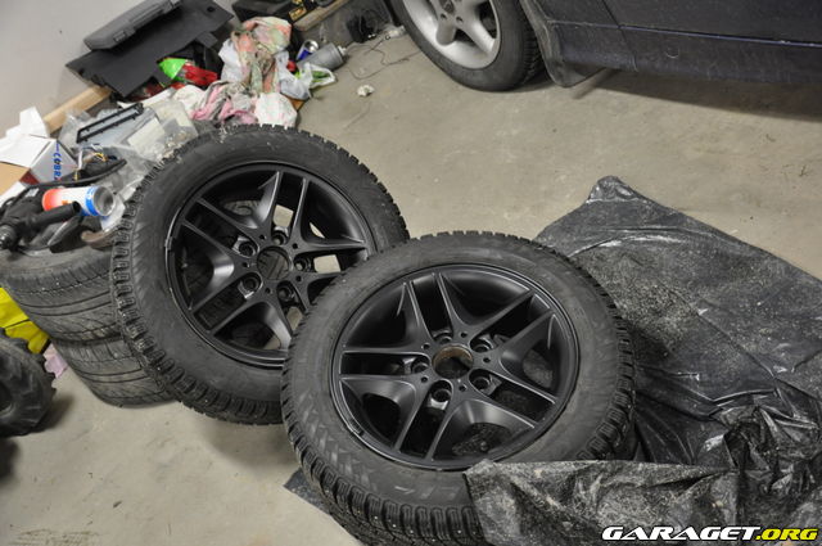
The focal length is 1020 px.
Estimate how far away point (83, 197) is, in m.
2.446
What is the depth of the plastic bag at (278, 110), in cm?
348.0
